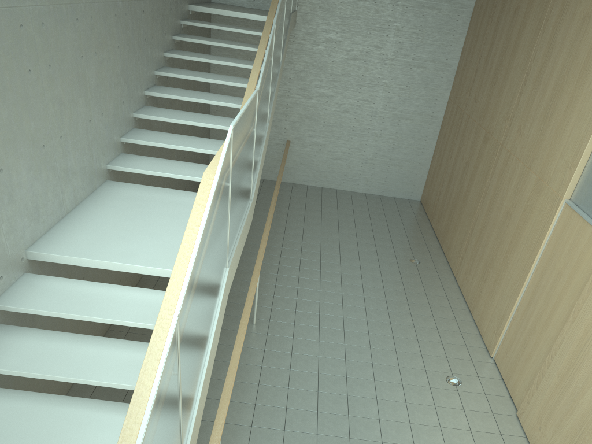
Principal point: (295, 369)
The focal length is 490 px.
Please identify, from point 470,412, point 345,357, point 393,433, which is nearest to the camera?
point 393,433

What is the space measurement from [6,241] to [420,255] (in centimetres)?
667

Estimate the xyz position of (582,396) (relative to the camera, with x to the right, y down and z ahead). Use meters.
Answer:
(2.50, 0.24, 4.29)

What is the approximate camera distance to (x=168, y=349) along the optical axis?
84.5 inches

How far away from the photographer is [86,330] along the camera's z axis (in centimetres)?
512

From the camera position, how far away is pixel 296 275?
7.39m

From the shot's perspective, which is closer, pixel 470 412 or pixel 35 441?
pixel 35 441

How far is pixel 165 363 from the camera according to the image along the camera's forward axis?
83.3 inches

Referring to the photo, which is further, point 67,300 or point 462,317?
point 462,317

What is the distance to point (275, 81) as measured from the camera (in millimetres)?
6248

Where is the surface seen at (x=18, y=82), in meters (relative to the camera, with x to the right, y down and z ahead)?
(-1.93, -1.99, 3.41)

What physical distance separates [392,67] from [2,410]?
373 inches

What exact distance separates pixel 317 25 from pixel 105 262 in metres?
7.84

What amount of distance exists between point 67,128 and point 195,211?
2.04 metres

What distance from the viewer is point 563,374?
4605 millimetres

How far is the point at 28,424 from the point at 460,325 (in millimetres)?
5532

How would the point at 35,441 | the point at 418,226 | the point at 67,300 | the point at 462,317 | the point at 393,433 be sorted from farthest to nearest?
the point at 418,226
the point at 462,317
the point at 393,433
the point at 67,300
the point at 35,441

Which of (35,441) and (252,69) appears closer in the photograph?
(35,441)

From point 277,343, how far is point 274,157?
244 inches

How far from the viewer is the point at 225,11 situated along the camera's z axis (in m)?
7.47

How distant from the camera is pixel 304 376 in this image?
18.0 feet

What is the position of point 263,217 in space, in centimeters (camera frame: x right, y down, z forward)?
(-59, -280, 907)

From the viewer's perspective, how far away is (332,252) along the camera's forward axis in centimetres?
819
